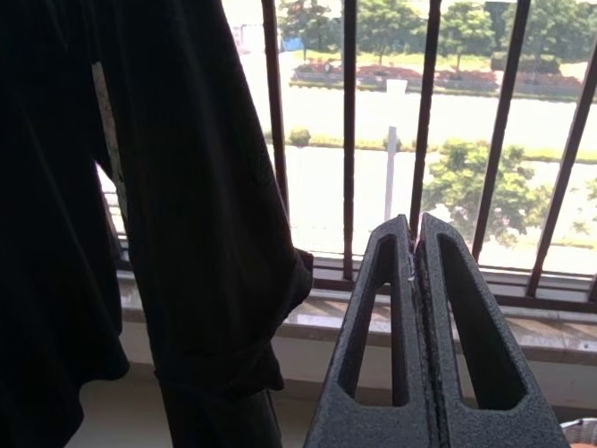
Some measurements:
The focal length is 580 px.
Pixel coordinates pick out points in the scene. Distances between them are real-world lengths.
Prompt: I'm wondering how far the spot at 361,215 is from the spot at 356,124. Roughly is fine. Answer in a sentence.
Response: The spot at 356,124 and the spot at 361,215 are 0.20 m apart.

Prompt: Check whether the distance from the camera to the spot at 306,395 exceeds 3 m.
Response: no

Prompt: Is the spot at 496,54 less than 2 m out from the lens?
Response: yes

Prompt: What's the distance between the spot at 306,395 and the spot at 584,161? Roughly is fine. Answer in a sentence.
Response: The spot at 306,395 and the spot at 584,161 are 0.79 m apart.

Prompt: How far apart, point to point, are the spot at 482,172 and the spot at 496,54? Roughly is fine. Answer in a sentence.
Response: A string stretched from the spot at 482,172 to the spot at 496,54 would measure 0.22 m.

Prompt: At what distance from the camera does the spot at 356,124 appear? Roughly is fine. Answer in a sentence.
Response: Relative to the camera, the spot at 356,124 sits at a depth of 1.07 m.

